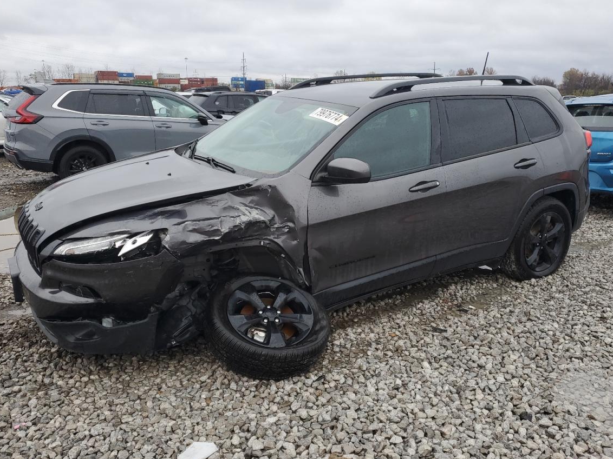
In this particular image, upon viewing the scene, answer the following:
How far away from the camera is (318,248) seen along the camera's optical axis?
3.33m

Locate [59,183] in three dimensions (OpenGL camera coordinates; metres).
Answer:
(-1.75, 0.32, -3.72)

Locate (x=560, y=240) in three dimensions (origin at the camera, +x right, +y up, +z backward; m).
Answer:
(2.42, -0.10, -4.91)

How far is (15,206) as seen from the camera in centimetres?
761

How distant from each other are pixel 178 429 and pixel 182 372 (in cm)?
55

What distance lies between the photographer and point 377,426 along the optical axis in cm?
274

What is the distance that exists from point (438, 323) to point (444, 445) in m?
1.45

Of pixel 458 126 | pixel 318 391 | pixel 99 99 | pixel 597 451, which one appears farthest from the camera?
pixel 99 99

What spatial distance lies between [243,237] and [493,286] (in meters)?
2.67

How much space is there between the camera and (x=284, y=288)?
10.6 feet

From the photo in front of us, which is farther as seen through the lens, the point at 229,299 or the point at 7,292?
the point at 7,292

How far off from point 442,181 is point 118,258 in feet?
7.62

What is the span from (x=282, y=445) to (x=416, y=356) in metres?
1.24

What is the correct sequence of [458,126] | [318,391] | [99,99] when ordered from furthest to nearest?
[99,99] > [458,126] > [318,391]

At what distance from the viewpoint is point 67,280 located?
9.27 ft

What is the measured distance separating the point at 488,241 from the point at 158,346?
2737mm

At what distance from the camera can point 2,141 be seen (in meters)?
12.3

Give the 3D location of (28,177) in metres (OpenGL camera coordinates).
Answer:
(-5.19, 0.97, -9.83)

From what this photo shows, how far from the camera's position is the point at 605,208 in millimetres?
8167

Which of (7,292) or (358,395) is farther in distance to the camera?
(7,292)

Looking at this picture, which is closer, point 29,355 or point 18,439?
point 18,439

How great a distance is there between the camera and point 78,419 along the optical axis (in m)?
2.76

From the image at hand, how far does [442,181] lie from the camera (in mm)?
3848
